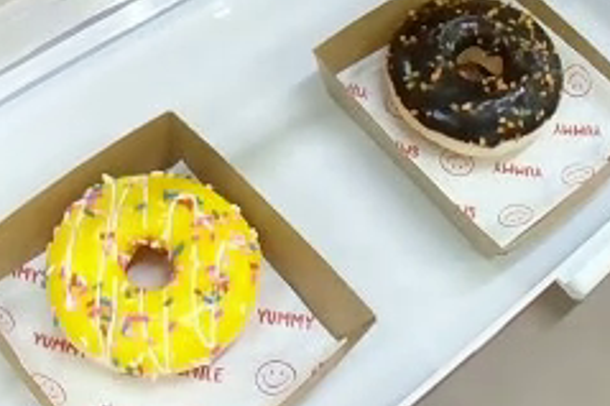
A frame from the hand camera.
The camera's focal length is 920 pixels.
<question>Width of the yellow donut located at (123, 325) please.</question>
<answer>9.3 centimeters</answer>
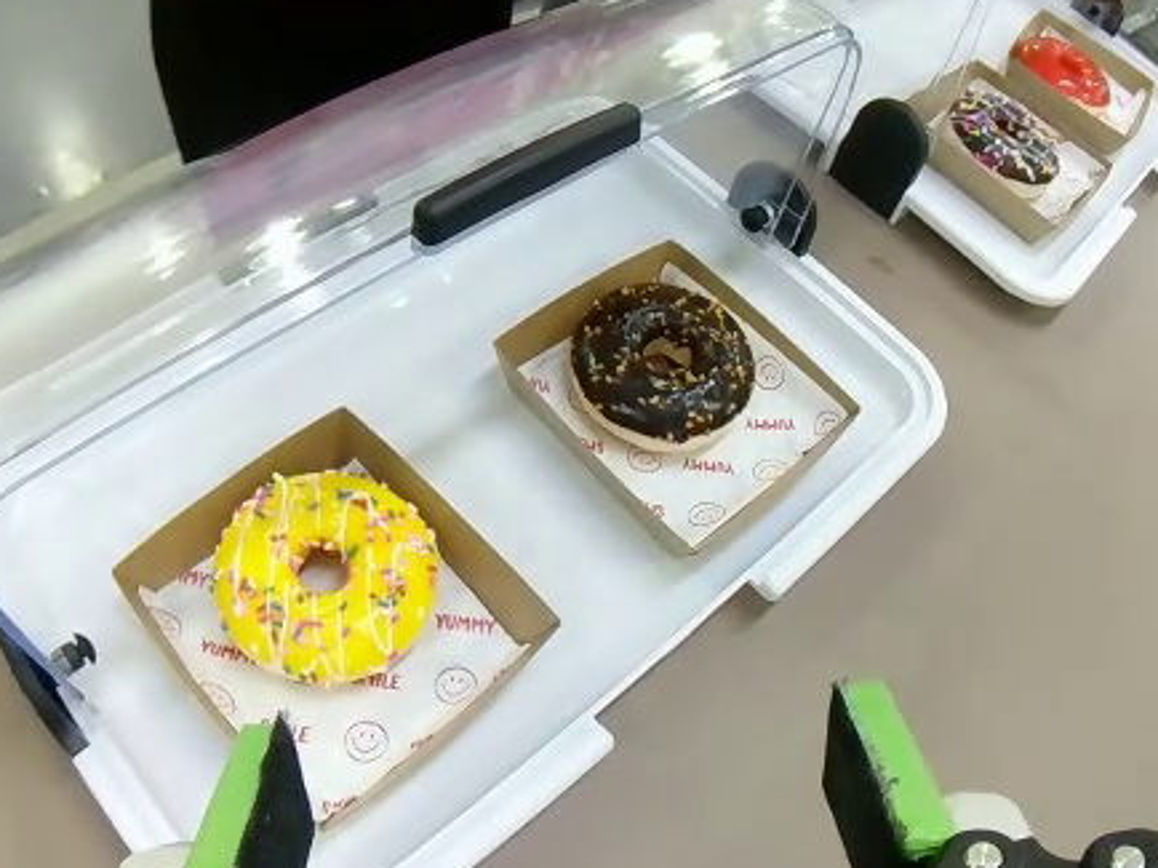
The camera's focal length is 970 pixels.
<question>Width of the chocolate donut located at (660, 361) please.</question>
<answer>9.3 centimeters</answer>
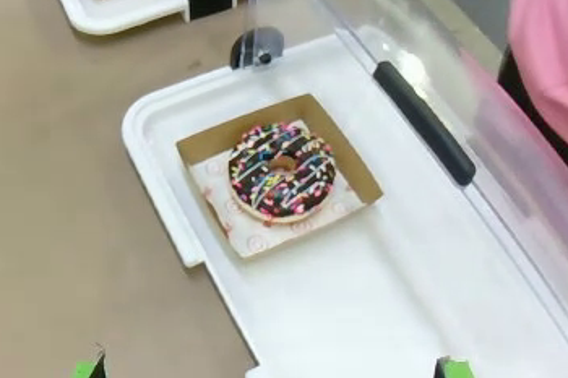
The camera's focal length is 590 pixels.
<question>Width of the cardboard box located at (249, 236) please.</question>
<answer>13.9 centimeters</answer>
